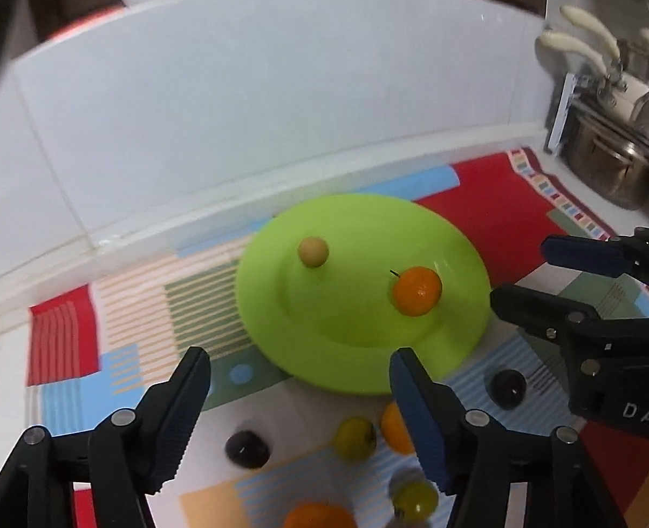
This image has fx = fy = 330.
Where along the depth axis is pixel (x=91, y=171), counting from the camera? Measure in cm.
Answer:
Approx. 22.8cm.
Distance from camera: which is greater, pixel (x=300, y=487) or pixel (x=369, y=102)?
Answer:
Pixel (x=369, y=102).
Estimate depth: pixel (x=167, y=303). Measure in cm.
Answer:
Approx. 27.7cm.
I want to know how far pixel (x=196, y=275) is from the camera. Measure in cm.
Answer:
Approx. 29.7cm.
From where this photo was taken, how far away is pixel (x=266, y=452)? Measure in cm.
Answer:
Approx. 18.2cm.
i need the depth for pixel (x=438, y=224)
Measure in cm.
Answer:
Approx. 31.9cm.
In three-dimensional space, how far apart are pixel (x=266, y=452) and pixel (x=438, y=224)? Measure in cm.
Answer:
Approx. 25.8cm.
